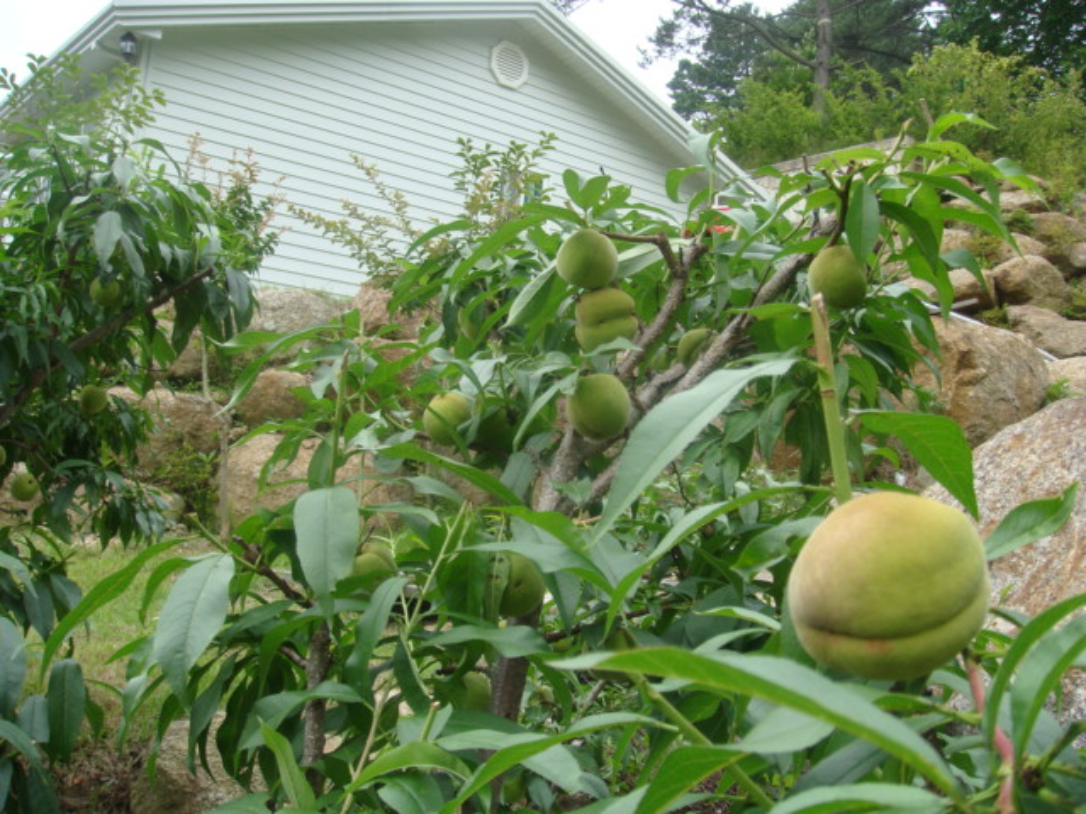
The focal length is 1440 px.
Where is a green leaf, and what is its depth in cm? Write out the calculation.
Pixel: (786, 692)
Edges: (552, 662), (952, 774)
Size in the image = sqrt((952 - 552)^2 + (774 - 662)^2) = 415 px
Actual size ≈ 12.2 cm
Depth = focal length * actual size / size in the image = 1440 * 12.2 / 415 = 42.3 cm
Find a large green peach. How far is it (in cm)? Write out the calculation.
Pixel: (890, 587)
Edges: (794, 624), (983, 548)
Size in the image = sqrt((983 - 794)^2 + (624 - 548)^2) = 204 px
Actual size ≈ 6.4 cm
Depth = focal length * actual size / size in the image = 1440 * 6.4 / 204 = 45.2 cm
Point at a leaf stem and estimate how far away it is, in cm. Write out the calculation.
Pixel: (830, 401)
Edges: (817, 294), (844, 502)
Size in the image = sqrt((844 - 817)^2 + (502 - 294)^2) = 210 px
Actual size ≈ 7.0 cm
Depth = focal length * actual size / size in the image = 1440 * 7.0 / 210 = 48.0 cm
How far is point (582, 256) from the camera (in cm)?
61.0
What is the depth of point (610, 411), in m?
0.600
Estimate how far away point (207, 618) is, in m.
0.538
